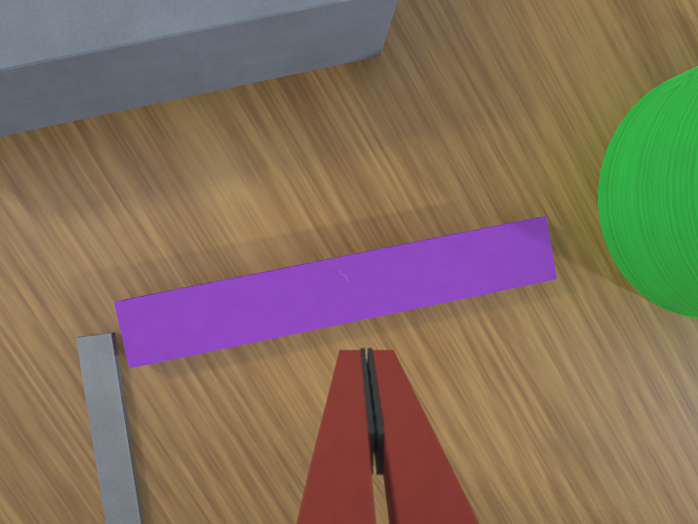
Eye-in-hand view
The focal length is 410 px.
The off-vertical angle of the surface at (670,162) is 0 degrees.
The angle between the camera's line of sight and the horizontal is 85 degrees.
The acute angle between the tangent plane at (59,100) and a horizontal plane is 90 degrees.
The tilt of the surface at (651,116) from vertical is 1 degree.
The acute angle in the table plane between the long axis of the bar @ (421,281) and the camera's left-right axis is 11 degrees.
